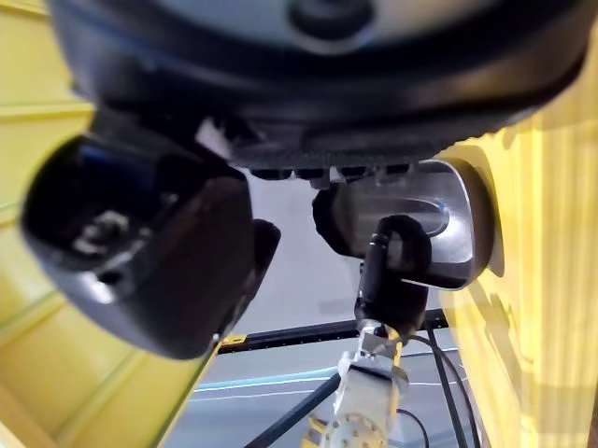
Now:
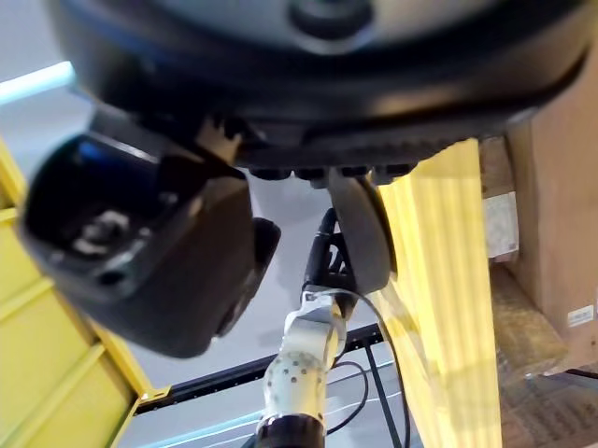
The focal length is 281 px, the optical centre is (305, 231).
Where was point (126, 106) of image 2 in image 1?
on the gripper
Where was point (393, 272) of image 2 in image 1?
[497, 262]
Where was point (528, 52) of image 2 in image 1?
on the gripper
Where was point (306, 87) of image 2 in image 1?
on the gripper
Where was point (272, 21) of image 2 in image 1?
on the gripper
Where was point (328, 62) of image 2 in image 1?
on the gripper
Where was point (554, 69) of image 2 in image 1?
on the gripper
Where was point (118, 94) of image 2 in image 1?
on the gripper
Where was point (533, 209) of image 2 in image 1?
out of view
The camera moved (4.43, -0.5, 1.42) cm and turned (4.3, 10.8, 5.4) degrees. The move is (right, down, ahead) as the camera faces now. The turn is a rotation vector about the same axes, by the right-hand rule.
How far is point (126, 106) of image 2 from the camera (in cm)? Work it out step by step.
In image 1: it moves with the camera, so can't triangulate
Depth by eye ≈ 5.2 cm
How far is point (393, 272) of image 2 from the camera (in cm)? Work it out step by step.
In image 1: (497, 262)
Lens distortion: small
Corrected for the turn = (497, 262) rotated by (-4.3, -10.8, -5.4) degrees = (431, 265)
Disparity in x = 431 − 393 = 38 px
Pixels from centre = 431 − 305 = 126 px
Depth = (focal length × move right − pixels from centre × move ahead) / disparity = (281 × 4.43 − 126 × 1.42) / 38 = (1244.83 − 178.92) / 38 = 1065.91 / 38 = 28.1 cm
